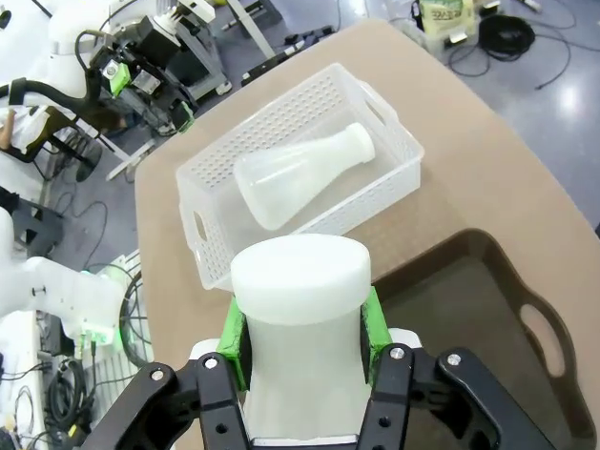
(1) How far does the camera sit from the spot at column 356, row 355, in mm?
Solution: 128 millimetres
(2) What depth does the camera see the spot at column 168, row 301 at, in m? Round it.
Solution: 0.49 metres
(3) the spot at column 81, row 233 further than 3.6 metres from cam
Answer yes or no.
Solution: no
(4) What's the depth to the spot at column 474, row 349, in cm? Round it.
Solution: 30 centimetres
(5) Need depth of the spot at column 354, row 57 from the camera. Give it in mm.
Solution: 553 millimetres
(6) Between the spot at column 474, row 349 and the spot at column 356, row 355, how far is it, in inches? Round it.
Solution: 10 inches
